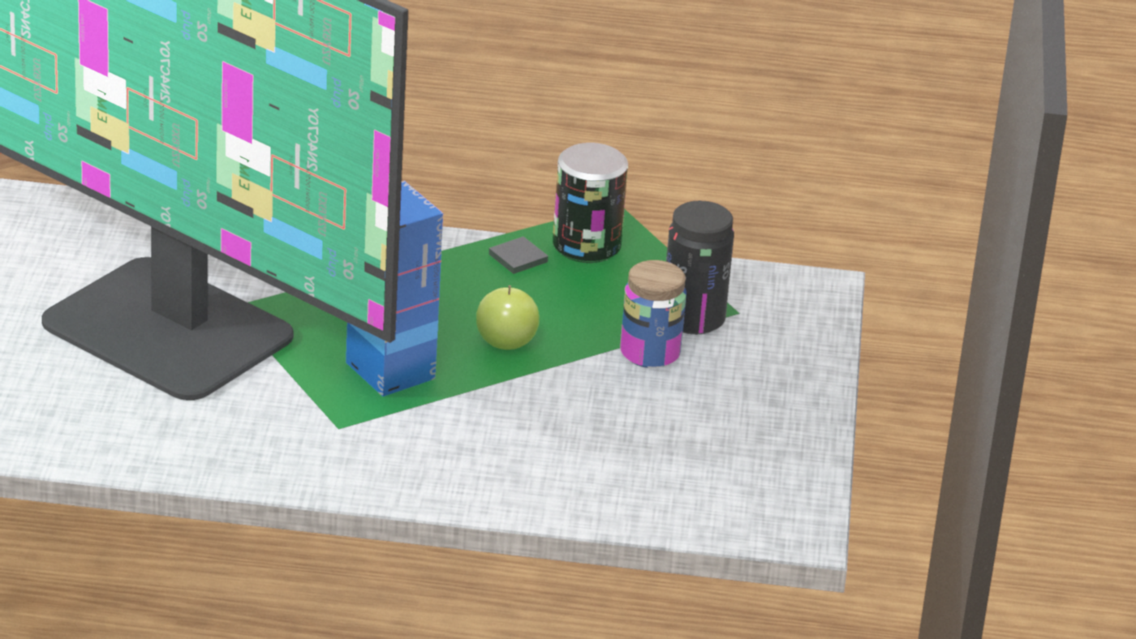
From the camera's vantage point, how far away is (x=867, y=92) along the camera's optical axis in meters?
5.826

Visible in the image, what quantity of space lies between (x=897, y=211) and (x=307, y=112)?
94.49 inches

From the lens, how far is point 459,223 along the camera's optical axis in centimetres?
539.7

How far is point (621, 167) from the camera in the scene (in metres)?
3.622

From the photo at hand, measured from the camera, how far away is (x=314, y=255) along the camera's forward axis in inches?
130.54

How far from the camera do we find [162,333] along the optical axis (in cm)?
348.8

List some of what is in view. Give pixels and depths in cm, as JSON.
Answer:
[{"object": "can", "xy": [590, 202], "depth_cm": 361.9}]

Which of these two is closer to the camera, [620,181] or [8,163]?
[620,181]

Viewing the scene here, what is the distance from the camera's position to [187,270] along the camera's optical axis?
346.0 cm

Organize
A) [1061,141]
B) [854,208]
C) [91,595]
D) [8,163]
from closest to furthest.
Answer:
[1061,141]
[91,595]
[8,163]
[854,208]

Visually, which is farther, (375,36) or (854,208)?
(854,208)

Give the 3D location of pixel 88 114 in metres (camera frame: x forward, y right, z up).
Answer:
(3.437, -0.480, 0.205)

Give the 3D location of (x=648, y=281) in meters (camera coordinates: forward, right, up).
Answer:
(3.462, 0.081, 0.038)

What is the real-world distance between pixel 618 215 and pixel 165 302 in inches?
19.49

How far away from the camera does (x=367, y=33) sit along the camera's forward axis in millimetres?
3142

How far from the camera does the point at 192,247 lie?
344.2 centimetres

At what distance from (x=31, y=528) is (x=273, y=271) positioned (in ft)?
4.688

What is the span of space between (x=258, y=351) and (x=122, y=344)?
0.137 metres
